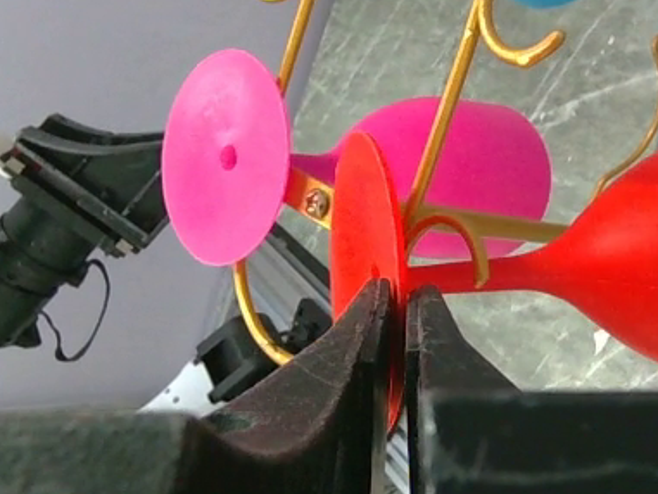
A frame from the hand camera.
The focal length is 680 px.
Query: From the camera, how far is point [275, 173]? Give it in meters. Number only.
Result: 0.224
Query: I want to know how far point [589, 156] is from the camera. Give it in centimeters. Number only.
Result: 50.5
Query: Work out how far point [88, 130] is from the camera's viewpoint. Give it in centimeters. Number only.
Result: 49.4
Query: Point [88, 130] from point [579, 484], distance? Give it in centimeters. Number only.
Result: 50.5
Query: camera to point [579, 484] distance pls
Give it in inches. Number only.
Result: 1.2
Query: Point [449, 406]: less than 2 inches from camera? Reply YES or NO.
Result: YES
